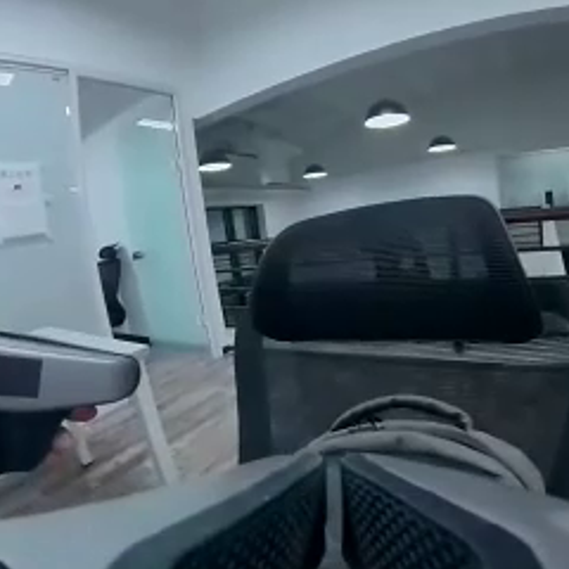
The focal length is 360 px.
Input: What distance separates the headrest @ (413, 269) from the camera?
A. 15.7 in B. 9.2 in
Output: A
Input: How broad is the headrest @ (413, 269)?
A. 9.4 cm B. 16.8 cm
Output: B
